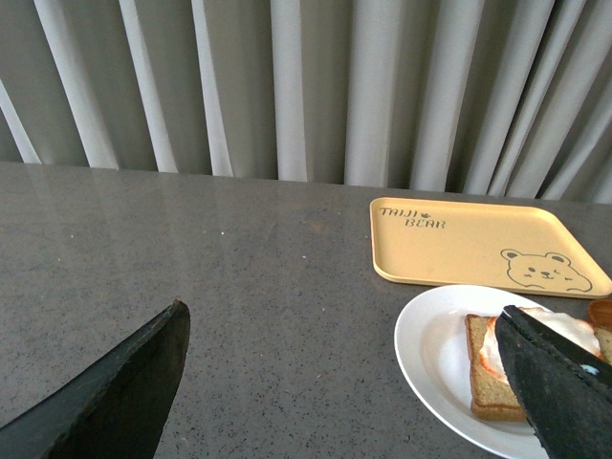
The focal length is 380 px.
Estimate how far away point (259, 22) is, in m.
0.610
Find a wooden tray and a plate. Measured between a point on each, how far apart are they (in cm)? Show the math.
Wooden tray: pixel (427, 243), depth ~ 56.9 cm
Plate: pixel (430, 330), depth ~ 40.2 cm
Difference across the image ~ 10.1 cm
Depth difference = 56.9 - 40.2 = 16.7 cm
Distance = sqrt(difference across the image**2 + depth difference**2) = sqrt(10.1**2 + 16.7**2) = 19.5 cm
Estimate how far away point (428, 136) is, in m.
0.663
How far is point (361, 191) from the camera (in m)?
0.731
